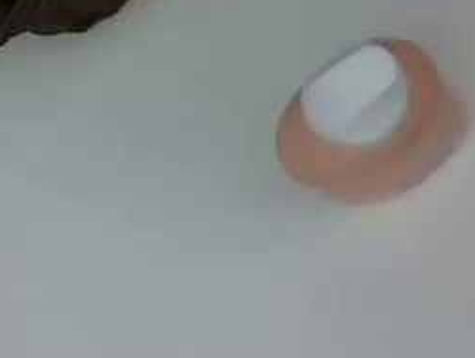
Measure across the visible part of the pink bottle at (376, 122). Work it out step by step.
Physical span ≈ 5.2 cm
Edge pixels: (295, 176), (442, 80)
Span in the image = √((442 − 295)² + (176 − 80)²) = 176 px
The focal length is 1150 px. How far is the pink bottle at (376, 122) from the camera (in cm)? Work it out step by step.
Depth = focal length × physical span / span in the image = 1150 × 5.2 / 176 = 34.0 cm
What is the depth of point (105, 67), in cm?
45.5
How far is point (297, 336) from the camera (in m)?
0.41
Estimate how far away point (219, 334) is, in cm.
42.0
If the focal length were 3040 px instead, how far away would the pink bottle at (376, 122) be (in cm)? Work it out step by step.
Depth = focal length × physical span / span in the image = 3040 × 5.2 / 176 = 89.8 cm
